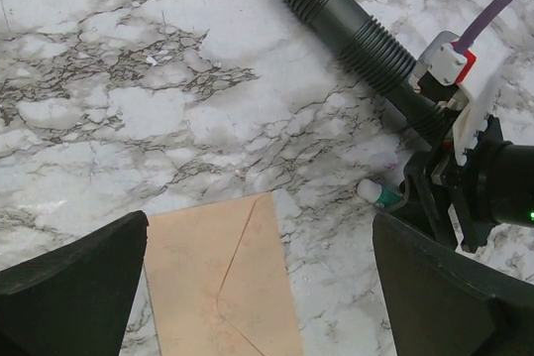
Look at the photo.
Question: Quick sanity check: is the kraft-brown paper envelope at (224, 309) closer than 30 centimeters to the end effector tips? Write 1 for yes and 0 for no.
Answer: 1

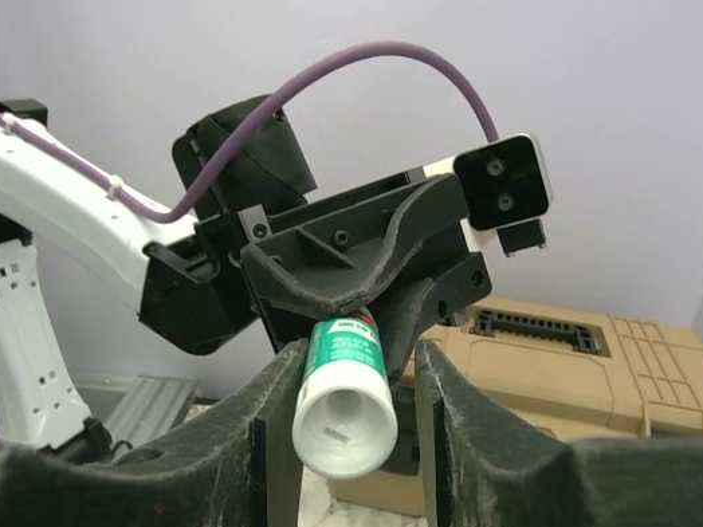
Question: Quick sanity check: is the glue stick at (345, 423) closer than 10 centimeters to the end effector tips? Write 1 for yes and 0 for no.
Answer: 1

